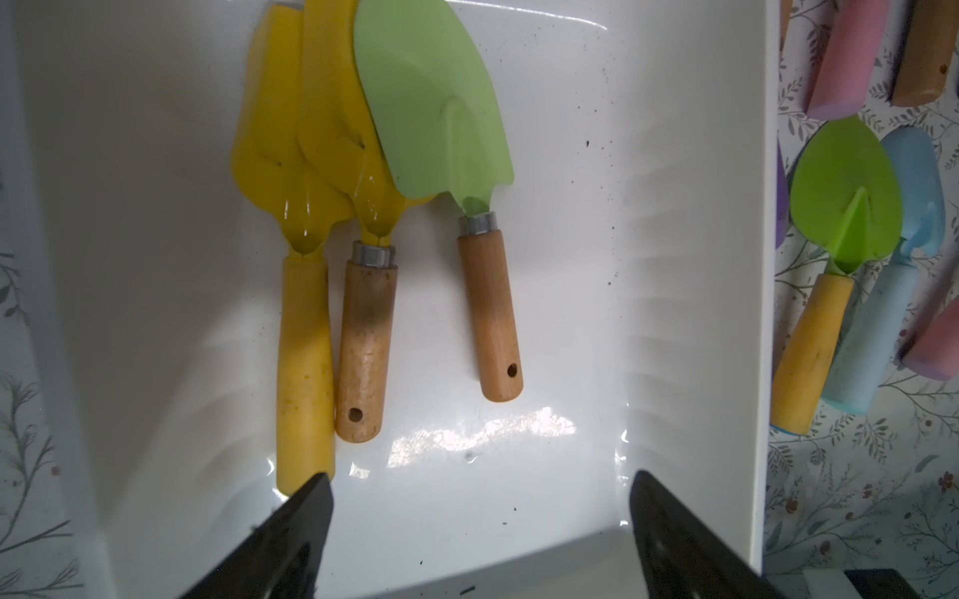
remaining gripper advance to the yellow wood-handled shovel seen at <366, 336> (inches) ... 2.3
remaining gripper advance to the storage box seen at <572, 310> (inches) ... 4.3
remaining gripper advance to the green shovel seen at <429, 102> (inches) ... 3.9
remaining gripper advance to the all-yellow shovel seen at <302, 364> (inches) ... 2.0
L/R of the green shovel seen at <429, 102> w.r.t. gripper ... left
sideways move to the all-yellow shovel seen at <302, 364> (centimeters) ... 7.2 left
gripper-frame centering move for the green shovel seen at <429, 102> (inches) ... 0.8 left and 3.7 up
